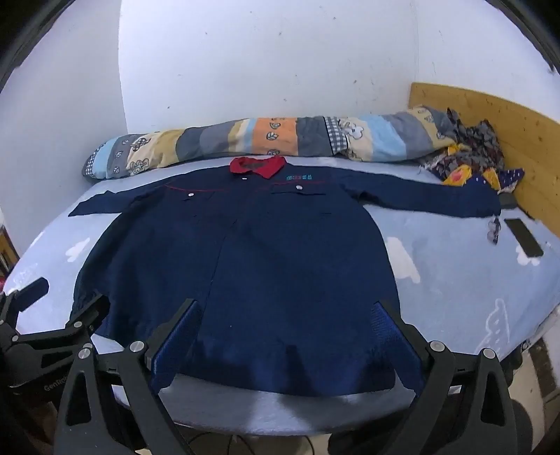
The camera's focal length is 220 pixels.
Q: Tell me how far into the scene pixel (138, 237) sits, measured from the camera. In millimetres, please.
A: Its depth is about 355 mm.
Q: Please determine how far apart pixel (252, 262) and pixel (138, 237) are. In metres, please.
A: They're about 0.254 m apart.
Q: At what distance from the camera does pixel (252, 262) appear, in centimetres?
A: It's 29.4 cm away.
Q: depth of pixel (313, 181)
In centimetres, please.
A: About 49.8 cm.
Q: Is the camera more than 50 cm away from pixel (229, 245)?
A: no
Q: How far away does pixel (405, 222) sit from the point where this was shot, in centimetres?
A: Looks like 38.0 cm.
